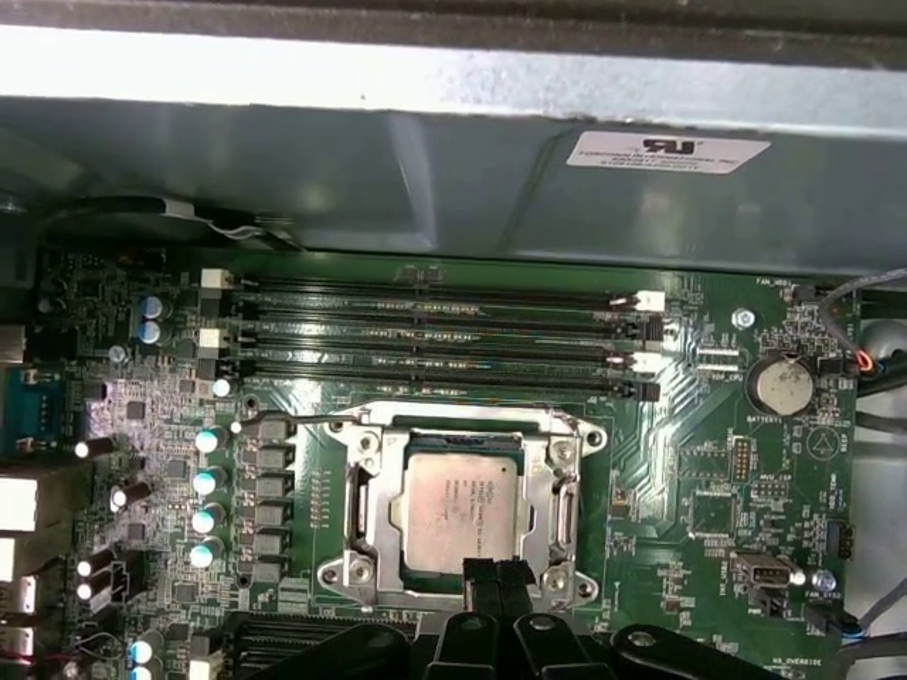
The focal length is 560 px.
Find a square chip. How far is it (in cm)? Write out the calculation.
Location: (461, 496)
Opposite edges: (458, 573), (462, 456)
Size in the image = sqrt((462 - 458)**2 + (573 - 456)**2) = 117 px
True size ~ 4.1 cm
Depth = focal length * true size / size in the image = 560 * 4.1 / 117 = 19.6 cm
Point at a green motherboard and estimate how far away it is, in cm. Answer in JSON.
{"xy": [706, 383], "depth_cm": 20.5}
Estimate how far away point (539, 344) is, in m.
0.203
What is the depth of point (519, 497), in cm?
19.8
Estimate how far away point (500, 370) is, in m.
0.203
